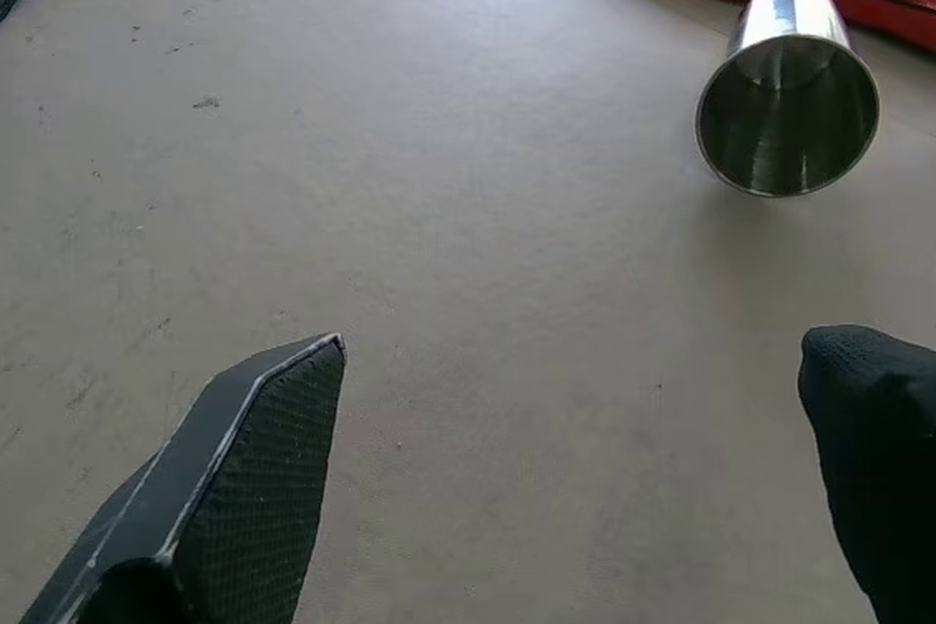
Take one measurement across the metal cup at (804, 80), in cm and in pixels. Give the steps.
Physical span ≈ 7.0 cm
Edges: (750, 192), (837, 14)
Span in pixels = √((837 − 750)² + (192 − 14)²) = 198 px
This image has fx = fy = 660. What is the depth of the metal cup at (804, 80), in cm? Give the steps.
Depth = focal length × physical span / span in pixels = 660 × 7.0 / 198 = 23.3 cm
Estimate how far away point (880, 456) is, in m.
0.076
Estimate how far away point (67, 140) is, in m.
0.210
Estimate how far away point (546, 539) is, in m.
0.153
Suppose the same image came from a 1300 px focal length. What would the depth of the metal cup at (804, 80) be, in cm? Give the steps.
Depth = focal length × physical span / span in pixels = 1300 × 7.0 / 198 = 46.0 cm
